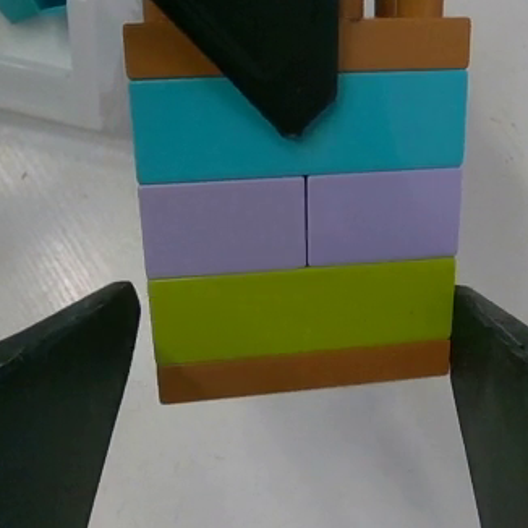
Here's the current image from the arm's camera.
Putting the teal brick near (198, 130) and the lime green brick near (315, 308) in a lunchbox without changing their sideways order in the image, on which side does the teal brick near (198, 130) end up: left or right?
Answer:
left
Once the picture is given a quarter turn to the right, is the teal brick near (198, 130) positioned lower or higher than the lime green brick near (315, 308)?
Answer:
higher
